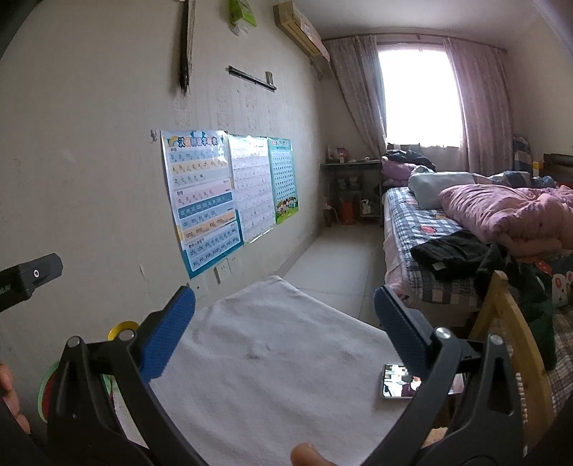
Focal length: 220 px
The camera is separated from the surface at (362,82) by 84 inches.
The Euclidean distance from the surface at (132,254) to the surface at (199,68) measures 33 inches.
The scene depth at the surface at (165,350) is 3 inches.
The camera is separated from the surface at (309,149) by 80 inches.
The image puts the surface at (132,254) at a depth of 23 inches.
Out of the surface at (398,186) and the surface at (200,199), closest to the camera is the surface at (200,199).
